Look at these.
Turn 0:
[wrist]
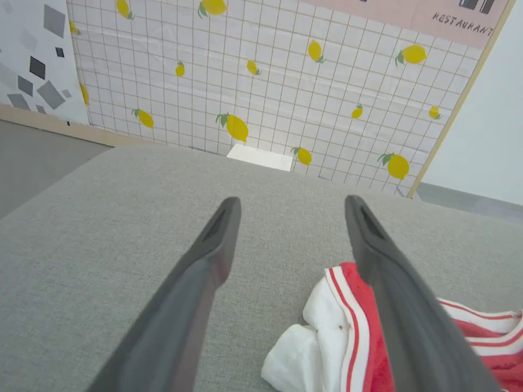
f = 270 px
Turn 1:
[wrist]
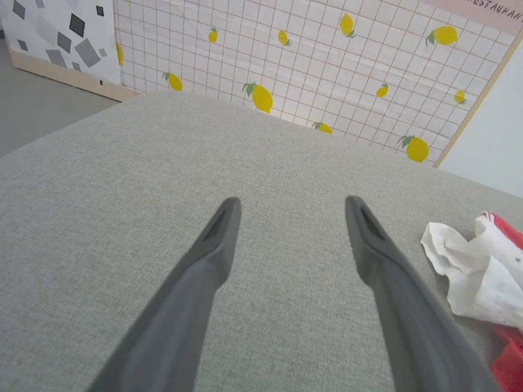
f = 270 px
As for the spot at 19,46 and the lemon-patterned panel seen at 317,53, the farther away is the spot at 19,46.
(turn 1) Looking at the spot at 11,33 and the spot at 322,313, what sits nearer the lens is the spot at 322,313.
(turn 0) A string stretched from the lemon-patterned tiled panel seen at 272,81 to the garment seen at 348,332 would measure 78.1 cm.
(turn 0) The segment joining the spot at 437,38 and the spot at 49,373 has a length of 97.2 cm.
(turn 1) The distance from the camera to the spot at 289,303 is 19.4 cm.
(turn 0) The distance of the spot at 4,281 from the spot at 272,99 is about 77.1 cm.
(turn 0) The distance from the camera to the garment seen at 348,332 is 18.4 cm.
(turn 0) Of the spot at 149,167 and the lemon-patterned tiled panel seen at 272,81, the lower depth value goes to the spot at 149,167.
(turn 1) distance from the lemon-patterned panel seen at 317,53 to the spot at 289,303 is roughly 82.4 cm
